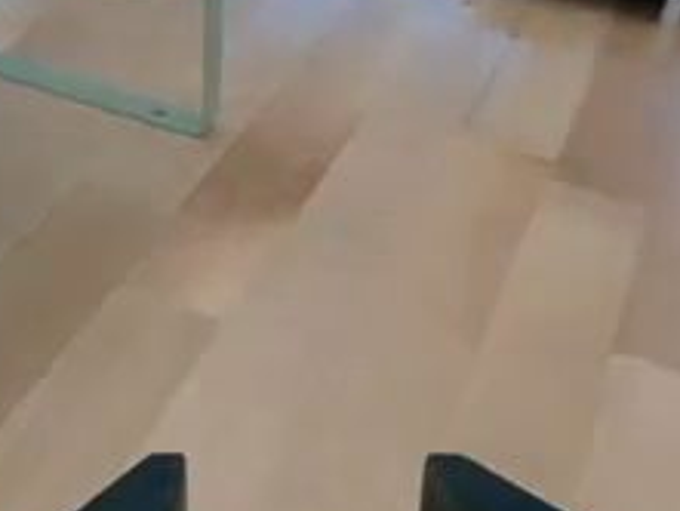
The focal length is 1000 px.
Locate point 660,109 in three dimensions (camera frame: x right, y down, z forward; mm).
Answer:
(162, -74, 544)

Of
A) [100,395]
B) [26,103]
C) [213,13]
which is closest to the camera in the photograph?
[100,395]

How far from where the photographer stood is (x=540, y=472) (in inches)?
13.79

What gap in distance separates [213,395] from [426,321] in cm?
9.4

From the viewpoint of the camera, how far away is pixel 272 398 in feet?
1.178

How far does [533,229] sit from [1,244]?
0.230 metres

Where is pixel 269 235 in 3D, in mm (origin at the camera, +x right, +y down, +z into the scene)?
(-31, -8, 427)

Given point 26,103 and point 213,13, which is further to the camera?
point 26,103

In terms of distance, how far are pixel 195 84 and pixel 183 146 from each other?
0.177ft

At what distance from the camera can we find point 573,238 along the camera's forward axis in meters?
0.452

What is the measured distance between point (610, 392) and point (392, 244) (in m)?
0.108

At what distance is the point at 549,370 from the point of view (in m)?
0.388

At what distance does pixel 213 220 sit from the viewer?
1.411 feet

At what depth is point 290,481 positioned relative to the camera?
33.1 centimetres

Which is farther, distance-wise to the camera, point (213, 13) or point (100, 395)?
point (213, 13)

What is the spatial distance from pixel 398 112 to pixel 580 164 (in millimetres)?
91

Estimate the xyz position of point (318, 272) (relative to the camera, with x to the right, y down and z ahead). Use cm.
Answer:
(-1.0, 0.7, 41.4)

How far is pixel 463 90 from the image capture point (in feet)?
1.759

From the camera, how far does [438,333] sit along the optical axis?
0.396m

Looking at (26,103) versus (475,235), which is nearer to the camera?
(475,235)

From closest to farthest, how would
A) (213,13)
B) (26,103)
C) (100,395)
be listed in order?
(100,395), (213,13), (26,103)

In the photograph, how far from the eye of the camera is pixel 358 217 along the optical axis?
44.4cm
